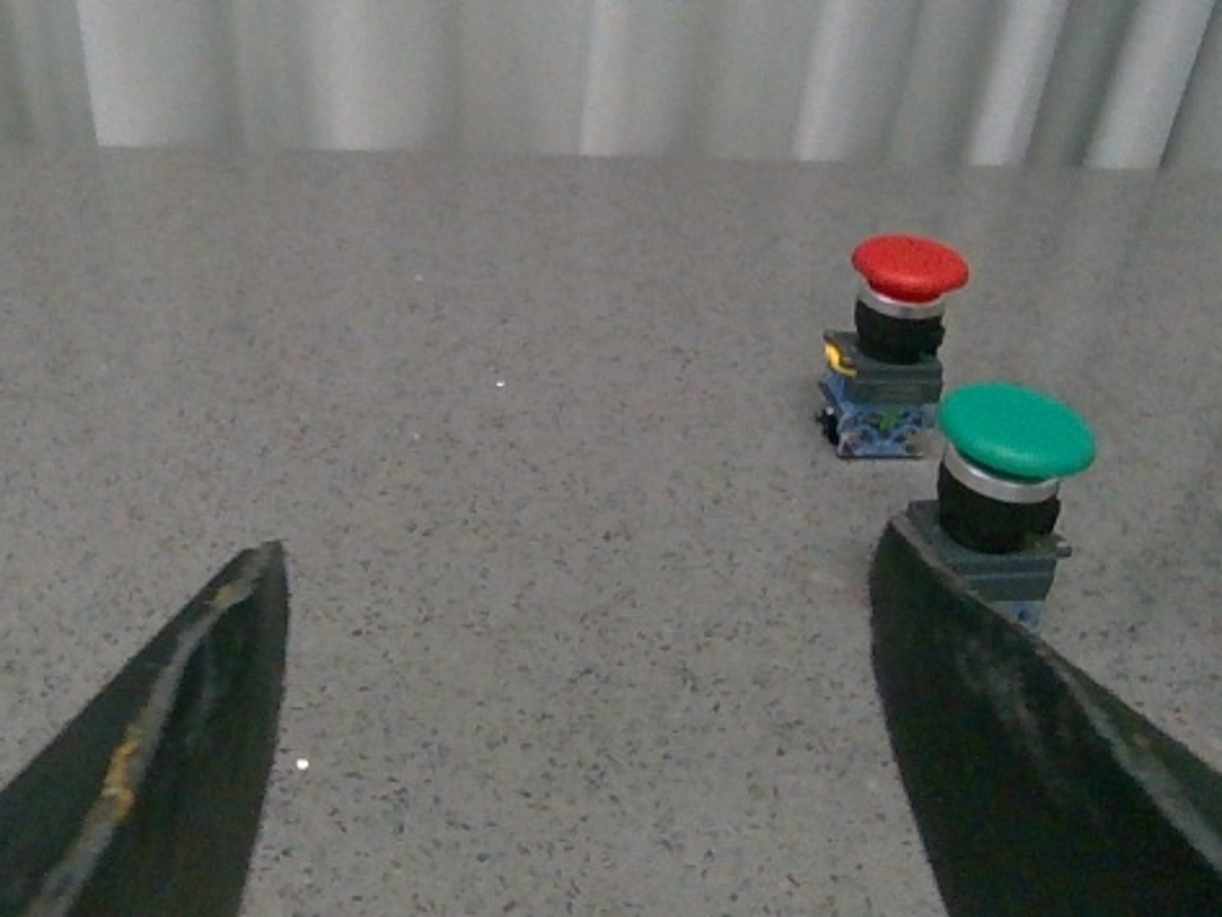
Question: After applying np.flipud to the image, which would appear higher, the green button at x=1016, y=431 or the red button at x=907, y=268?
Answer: the green button

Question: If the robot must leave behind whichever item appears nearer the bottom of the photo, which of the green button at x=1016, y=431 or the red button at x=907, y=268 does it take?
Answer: the red button

